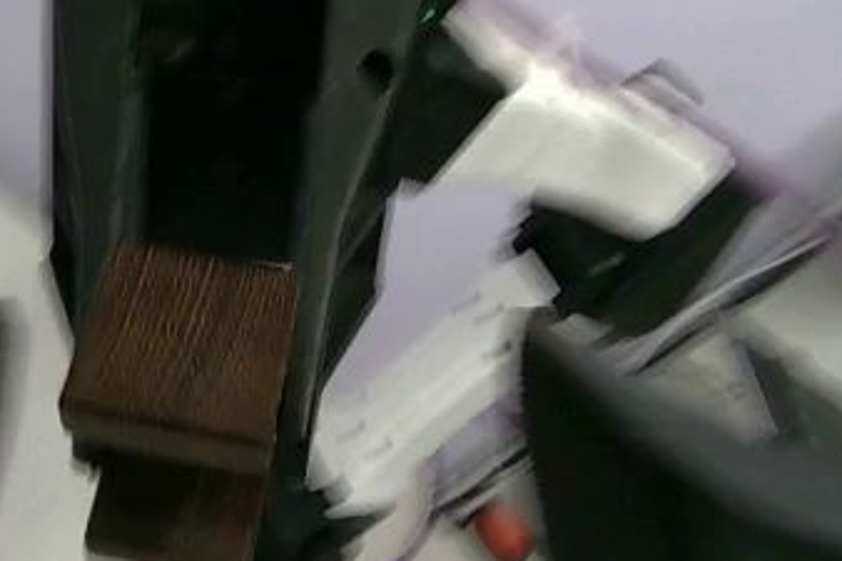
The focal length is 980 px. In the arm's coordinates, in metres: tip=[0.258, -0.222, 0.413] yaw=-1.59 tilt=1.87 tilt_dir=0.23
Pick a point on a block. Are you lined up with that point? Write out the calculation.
Block: at (188, 347)
Where the gripper would land if it went straight down: (254, 318)
Gap right in the picture ≈ -0.007 m
Gap up in the picture ≈ -0.007 m
Picture right, in the arm's axes = (cos(yaw), sin(yaw)) = (cos(-1.59), sin(-1.59)) = (-0.019, -1.000)
Picture up, in the arm's axes = (-sin(yaw), cos(yaw)) = (1.000, -0.019)
Move = gap right × picture right + gap up × picture up = -0.007 × (-0.019, -1.000) + (-0.007) × (1.000, -0.019) = (-0.007, 0.007) m
Goal = tip + move = (0.258, -0.222) + (-0.007, 0.007) = (0.251, -0.215) m
Distance to move = √((-0.007)² + 0.007²) = 0.010 m
Lined up (within 0.02 m)? 0.010 < 0.02, so yes
